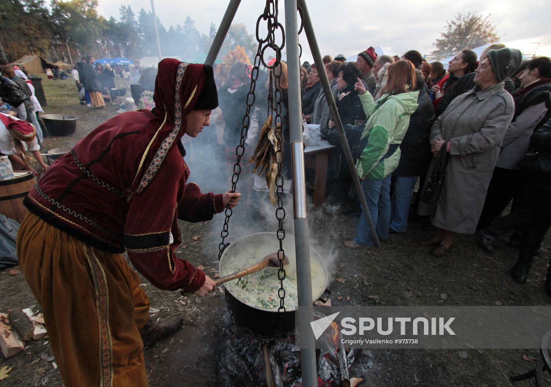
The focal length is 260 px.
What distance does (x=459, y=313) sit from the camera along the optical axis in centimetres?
297

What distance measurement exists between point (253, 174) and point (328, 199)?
66.6 inches

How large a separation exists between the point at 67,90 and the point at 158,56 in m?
6.74

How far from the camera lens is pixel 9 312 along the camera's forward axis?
2.85m

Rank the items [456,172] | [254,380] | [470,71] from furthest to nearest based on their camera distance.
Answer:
1. [470,71]
2. [456,172]
3. [254,380]

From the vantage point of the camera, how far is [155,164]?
1.31 metres

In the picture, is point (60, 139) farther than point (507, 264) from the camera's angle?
Yes

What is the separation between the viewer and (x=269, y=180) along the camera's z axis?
201 centimetres

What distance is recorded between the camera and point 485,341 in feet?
8.67

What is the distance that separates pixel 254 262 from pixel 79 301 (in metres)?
1.44

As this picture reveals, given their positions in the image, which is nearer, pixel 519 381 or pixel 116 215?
pixel 116 215

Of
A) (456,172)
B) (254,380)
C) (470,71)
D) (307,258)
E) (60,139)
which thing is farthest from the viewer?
(60,139)

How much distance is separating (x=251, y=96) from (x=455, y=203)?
3.29 m

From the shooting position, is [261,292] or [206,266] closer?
[261,292]

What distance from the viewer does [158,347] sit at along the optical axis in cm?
255

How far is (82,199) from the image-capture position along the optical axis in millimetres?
1450

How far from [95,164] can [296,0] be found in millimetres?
1453

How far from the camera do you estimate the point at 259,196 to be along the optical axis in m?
4.48

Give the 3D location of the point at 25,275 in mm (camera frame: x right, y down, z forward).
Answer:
(-1478, 483, 1565)

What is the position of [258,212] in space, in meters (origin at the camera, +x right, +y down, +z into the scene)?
(-0.30, 0.34, 4.67)

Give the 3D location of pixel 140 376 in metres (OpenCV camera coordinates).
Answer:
(-0.85, 1.16, 1.67)

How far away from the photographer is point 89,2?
4756 cm

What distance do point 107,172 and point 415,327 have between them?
316 cm
